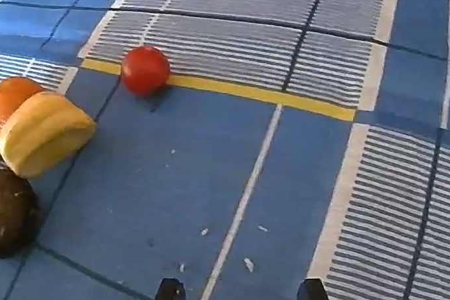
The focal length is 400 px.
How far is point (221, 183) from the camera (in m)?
0.179
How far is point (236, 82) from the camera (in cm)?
20.0
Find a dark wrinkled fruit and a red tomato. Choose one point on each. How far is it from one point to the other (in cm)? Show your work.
Dark wrinkled fruit: at (2, 220), depth: about 16.8 cm
Red tomato: at (144, 65), depth: about 19.3 cm
Difference across the image: about 10.0 cm
Depth difference = 19.3 - 16.8 = 2.5 cm
Distance = sqrt(difference across the image^2 + depth difference^2) = sqrt(10.0^2 + 2.5^2) = 10.3 cm
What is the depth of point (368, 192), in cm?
16.4
